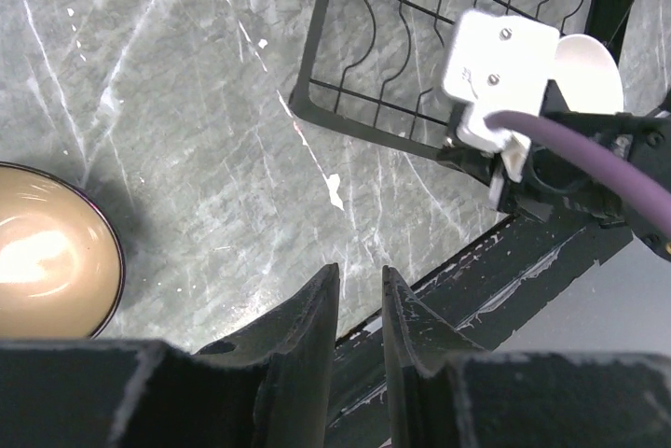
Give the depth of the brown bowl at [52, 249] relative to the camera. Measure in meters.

0.282 metres

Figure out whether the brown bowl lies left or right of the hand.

Left

